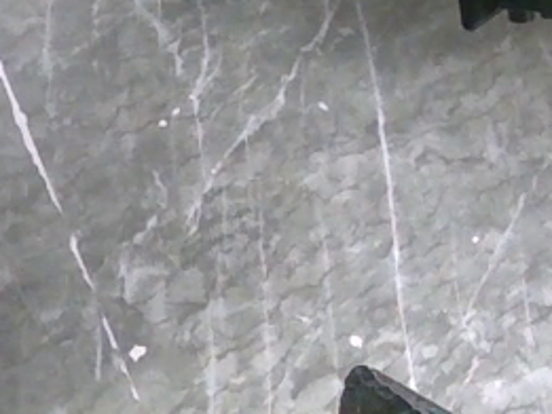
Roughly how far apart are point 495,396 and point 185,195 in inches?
7.33

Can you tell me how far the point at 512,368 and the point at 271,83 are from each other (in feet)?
0.64

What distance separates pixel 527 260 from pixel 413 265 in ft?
0.23

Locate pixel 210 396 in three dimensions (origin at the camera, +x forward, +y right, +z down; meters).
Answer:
(0.417, -0.031, 0.087)

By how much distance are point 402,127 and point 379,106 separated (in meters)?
0.02

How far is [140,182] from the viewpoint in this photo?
0.45 meters

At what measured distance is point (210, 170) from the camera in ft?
1.53

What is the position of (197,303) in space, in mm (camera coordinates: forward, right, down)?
(434, -38, 46)

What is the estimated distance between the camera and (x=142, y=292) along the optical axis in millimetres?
424

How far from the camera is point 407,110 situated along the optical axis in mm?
532

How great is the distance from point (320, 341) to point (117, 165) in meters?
0.13

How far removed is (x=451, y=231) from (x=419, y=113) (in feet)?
0.23

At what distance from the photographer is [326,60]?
525 mm

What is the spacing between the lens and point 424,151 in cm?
52.6

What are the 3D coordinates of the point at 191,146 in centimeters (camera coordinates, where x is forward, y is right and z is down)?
(46.8, -4.4, -3.0)

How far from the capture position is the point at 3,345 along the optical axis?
1.271 feet

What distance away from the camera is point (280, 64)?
510 millimetres

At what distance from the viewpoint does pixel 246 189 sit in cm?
47.0
